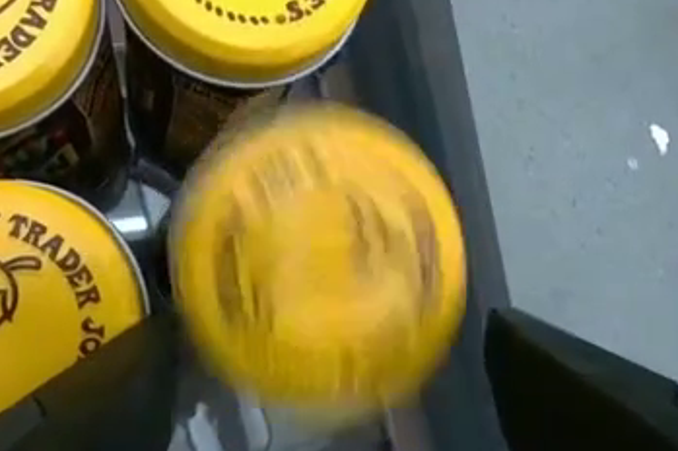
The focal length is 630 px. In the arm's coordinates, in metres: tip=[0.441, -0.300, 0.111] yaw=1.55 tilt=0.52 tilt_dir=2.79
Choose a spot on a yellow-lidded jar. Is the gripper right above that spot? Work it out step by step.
Yellow-lidded jar: at (317, 261)
Going straight down, the gripper lands at: (329, 339)
Gap right in the picture ~ -0.005 m
Gap up in the picture ~ 0.013 m
Picture right, in the arm's axes = (cos(yaw), sin(yaw)) = (cos(1.55), sin(1.55)) = (0.021, 1.000)
Picture up, in the arm's axes = (-sin(yaw), cos(yaw)) = (-1.000, 0.021)
Move = gap right * picture right + gap up * picture up = -0.005 * (0.021, 1.000) + 0.013 * (-1.000, 0.021) = (-0.013, -0.005) m
Goal = tip + move = (0.441, -0.300) + (-0.013, -0.005) = (0.428, -0.305) m
Length of the move = sqrt((-0.013)**2 + (-0.005)**2) = 0.014 m
Lined up (within 0.02 m)? 0.014 < 0.02, so yes
